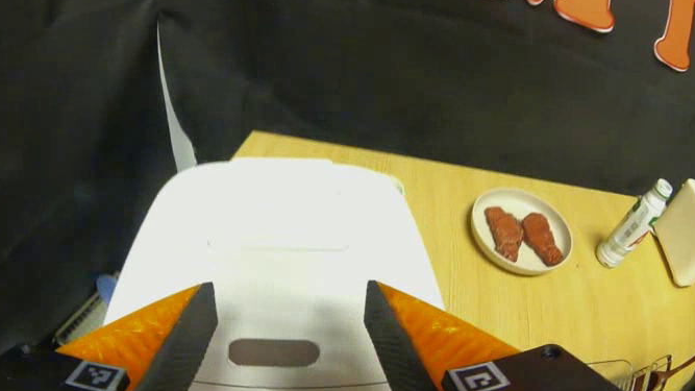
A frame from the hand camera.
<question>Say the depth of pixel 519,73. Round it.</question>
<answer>~23in.</answer>
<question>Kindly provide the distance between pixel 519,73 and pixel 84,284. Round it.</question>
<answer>~48in.</answer>
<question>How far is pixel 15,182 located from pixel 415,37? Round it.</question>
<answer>~34in.</answer>
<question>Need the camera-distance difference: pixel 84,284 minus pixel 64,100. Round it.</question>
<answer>~8in.</answer>
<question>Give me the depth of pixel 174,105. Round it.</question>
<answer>~33in.</answer>
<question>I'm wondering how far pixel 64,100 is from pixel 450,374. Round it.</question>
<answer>~30in.</answer>
